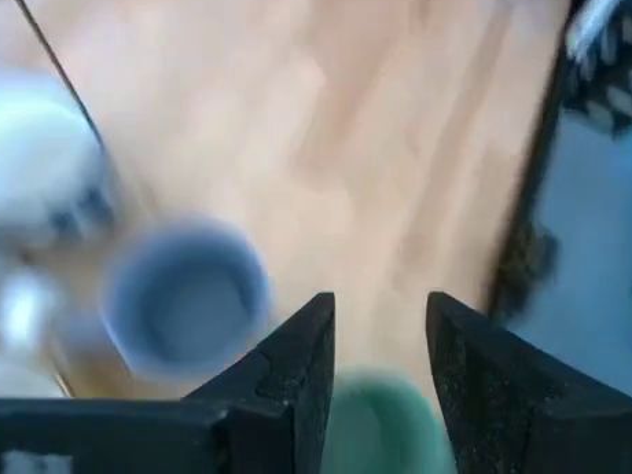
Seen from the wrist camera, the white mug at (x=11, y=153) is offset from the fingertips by 20.0 centimeters to the left.
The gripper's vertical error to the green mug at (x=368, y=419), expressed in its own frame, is 20.5 centimeters down.
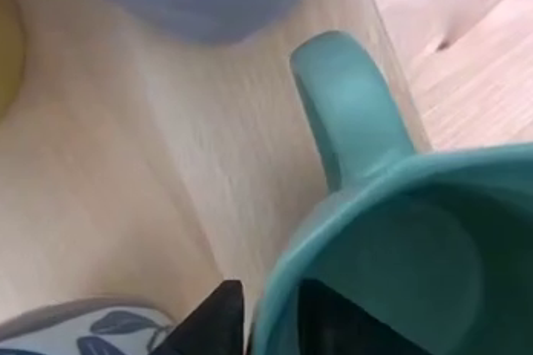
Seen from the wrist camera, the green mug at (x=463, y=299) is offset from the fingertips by 6.9 centimeters to the right.
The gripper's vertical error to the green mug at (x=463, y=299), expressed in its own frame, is 2.7 centimeters down.
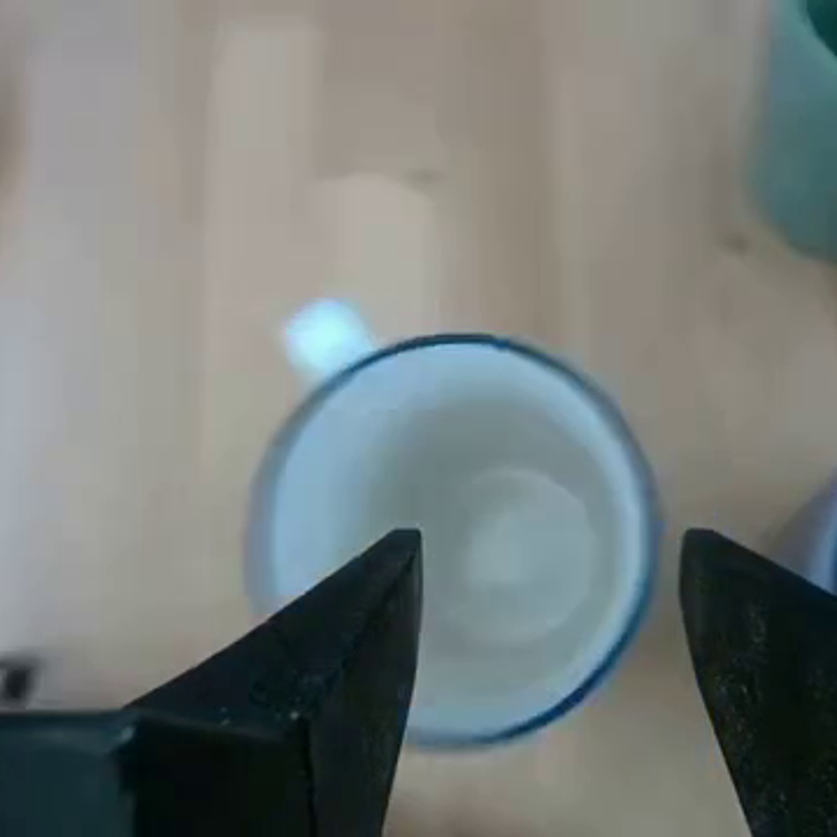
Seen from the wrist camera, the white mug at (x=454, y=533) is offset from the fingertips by 1.9 centimeters to the left.
